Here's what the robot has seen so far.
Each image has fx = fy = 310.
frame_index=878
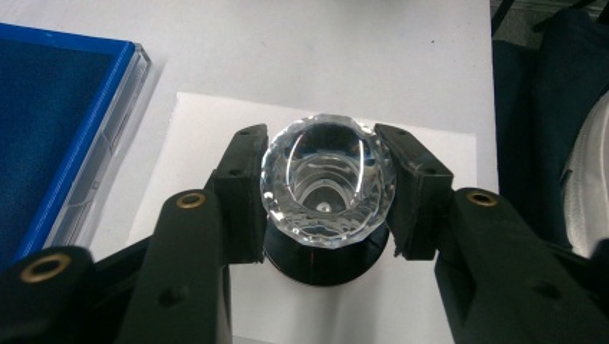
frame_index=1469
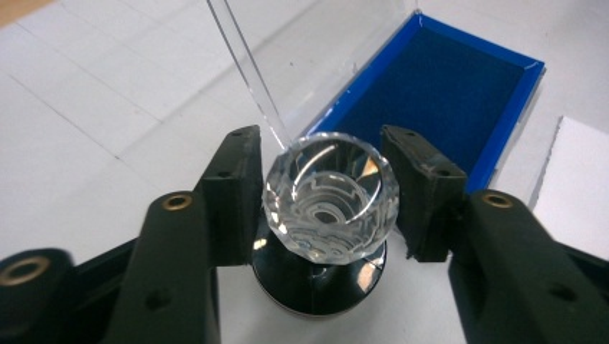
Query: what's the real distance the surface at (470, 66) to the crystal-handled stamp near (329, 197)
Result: Approximately 14.6 centimetres.
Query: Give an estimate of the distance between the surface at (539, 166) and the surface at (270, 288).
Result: Approximately 15.2 centimetres.
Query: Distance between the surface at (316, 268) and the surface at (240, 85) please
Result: Approximately 12.6 centimetres.
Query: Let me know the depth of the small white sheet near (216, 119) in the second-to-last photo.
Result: Approximately 15.5 centimetres.
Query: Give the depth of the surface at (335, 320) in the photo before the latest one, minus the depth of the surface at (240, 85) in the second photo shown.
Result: -6.8 centimetres.
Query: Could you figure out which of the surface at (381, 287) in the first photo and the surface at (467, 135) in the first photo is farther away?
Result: The surface at (467, 135) in the first photo.
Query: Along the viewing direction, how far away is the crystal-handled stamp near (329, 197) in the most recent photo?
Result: Approximately 8.7 centimetres.
